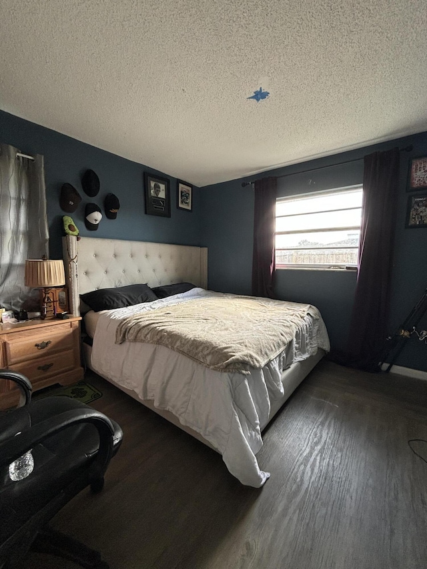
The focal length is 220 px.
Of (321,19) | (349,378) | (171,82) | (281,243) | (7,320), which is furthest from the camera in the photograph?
(281,243)

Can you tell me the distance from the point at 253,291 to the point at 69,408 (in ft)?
8.78

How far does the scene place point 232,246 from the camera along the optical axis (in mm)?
3676

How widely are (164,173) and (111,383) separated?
2.91 metres

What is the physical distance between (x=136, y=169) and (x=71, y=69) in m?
1.52

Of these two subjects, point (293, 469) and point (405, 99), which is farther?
point (405, 99)

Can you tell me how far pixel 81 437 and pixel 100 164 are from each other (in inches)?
109

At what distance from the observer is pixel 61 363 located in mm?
2059

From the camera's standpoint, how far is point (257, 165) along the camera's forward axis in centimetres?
307

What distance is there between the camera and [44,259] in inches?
81.5

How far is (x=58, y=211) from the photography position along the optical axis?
2.34 metres

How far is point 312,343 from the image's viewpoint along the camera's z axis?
2.28 meters

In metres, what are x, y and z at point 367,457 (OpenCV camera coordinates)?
(0.96, 1.08, 1.40)

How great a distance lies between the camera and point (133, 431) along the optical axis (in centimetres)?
160

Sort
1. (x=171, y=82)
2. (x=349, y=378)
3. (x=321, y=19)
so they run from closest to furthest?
(x=321, y=19), (x=171, y=82), (x=349, y=378)

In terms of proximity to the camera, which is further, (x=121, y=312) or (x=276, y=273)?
(x=276, y=273)

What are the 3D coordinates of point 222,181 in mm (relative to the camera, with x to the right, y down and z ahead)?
(148, -1700, 3695)

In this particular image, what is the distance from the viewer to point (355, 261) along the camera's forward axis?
8.79 ft

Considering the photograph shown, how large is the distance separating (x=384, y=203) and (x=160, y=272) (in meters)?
2.85

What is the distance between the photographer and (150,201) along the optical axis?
320 centimetres

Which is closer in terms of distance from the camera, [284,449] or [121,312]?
[284,449]

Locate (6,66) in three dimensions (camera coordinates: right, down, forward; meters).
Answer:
(-1.36, -1.43, 1.48)

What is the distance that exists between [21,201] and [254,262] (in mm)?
2708
